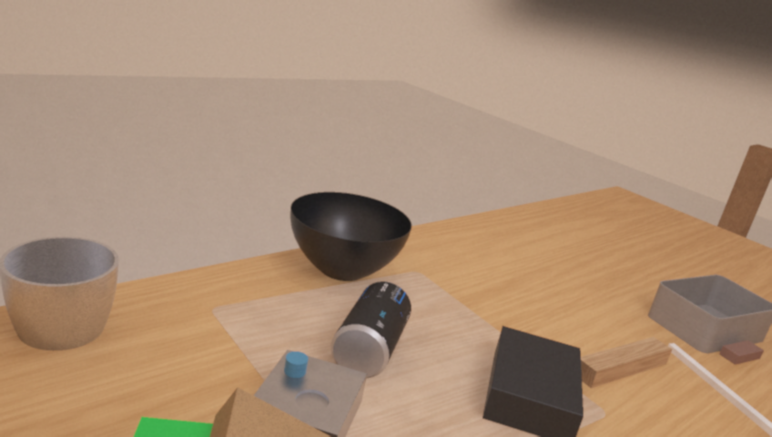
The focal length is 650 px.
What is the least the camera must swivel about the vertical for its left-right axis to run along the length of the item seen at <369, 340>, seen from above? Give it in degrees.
75
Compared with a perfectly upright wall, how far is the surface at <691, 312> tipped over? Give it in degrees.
0
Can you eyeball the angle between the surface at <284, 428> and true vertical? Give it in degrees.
63
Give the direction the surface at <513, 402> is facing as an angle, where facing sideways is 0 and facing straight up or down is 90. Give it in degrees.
0
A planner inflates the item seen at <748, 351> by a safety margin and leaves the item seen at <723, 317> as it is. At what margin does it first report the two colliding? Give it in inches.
0.2
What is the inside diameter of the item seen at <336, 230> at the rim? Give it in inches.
6.7
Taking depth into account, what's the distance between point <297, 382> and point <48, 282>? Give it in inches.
12.5
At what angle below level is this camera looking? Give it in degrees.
22
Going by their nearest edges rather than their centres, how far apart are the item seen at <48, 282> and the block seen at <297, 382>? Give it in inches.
7.6
